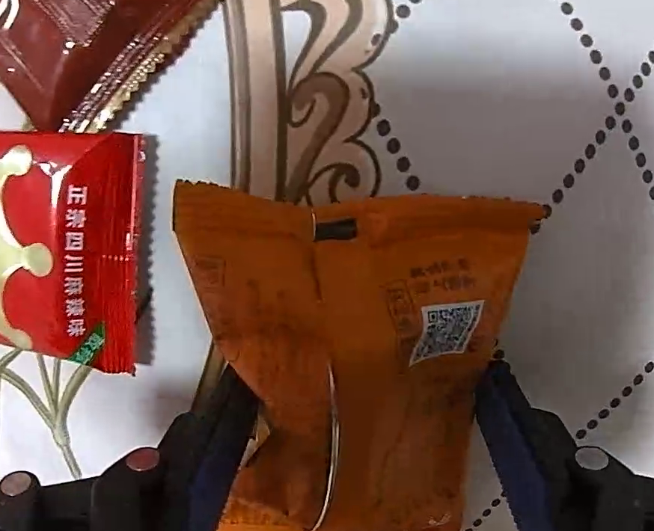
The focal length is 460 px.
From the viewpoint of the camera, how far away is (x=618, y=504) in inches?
2.32

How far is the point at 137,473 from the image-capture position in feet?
0.24

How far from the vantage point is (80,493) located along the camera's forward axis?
7.2 centimetres

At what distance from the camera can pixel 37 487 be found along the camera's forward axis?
70 mm

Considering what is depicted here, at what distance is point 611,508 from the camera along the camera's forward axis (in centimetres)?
5.8

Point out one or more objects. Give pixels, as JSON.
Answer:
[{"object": "counter", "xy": [511, 40]}, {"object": "orange packet", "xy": [361, 377]}]

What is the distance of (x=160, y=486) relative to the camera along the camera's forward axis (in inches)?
2.91
